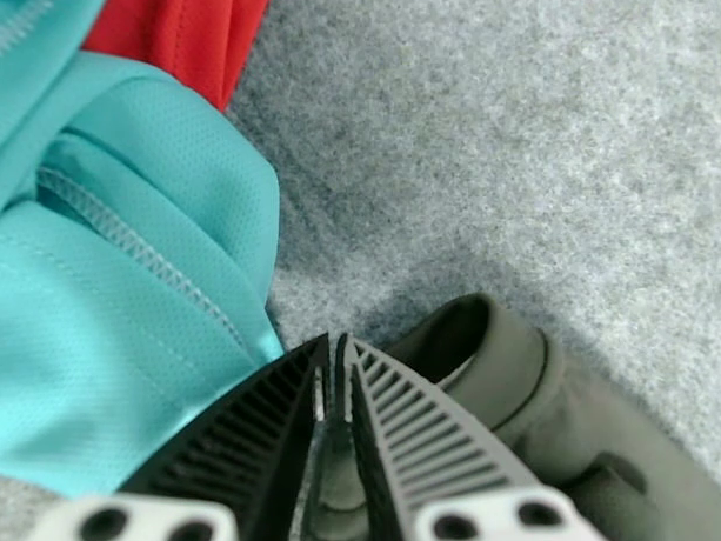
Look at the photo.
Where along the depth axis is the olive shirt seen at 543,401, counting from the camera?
Its depth is about 135 mm.

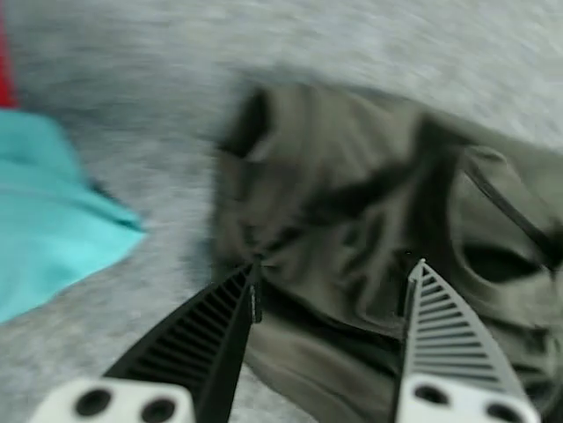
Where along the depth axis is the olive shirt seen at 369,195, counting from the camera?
Its depth is about 173 mm.

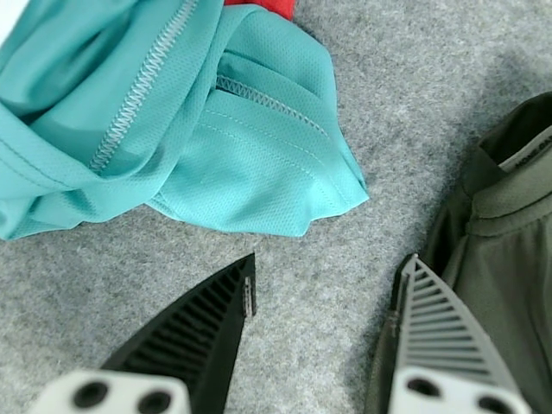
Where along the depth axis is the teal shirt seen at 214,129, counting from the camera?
Its depth is about 153 mm.

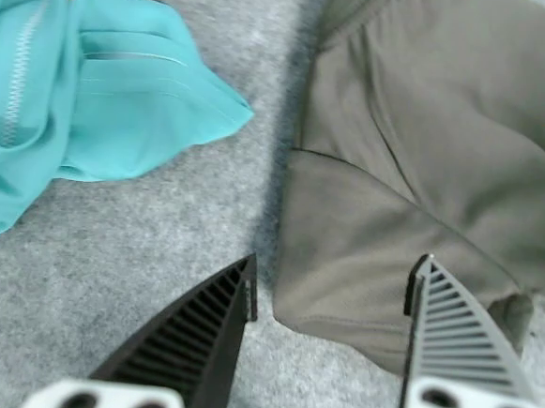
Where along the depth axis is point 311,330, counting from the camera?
Its depth is about 211 mm.

